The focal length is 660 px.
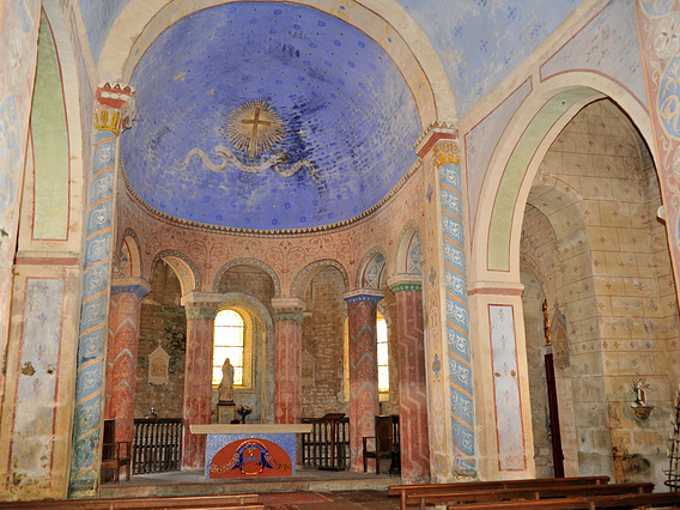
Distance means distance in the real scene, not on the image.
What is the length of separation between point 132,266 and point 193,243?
202cm

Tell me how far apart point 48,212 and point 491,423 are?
6.86m

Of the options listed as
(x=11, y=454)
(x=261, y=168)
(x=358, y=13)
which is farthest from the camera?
(x=261, y=168)

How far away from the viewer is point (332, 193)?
1658 centimetres

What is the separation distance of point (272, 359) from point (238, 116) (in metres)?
7.45

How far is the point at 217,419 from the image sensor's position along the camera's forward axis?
1584cm

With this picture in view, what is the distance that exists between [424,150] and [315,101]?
4743 millimetres

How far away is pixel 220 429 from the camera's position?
39.5 feet

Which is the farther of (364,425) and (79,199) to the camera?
(364,425)

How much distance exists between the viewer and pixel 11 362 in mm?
7809

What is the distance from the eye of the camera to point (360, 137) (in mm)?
15347

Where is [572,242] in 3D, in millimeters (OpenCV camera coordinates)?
(4520, -244, 12920)

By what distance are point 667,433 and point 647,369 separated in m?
1.15

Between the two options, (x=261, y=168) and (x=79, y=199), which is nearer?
(x=79, y=199)

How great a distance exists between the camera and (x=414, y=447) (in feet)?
42.5

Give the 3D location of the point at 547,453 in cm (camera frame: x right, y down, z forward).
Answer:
(459, 438, 1470)

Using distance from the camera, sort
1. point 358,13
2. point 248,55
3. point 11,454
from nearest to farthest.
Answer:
point 11,454 < point 358,13 < point 248,55

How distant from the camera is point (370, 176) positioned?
15.5 m

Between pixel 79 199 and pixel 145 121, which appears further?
pixel 145 121

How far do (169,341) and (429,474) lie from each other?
8820 mm

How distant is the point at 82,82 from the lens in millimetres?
8309

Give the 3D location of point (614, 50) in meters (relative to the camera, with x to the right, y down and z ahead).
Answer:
(3.09, -2.29, 7.49)

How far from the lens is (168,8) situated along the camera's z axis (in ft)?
35.2
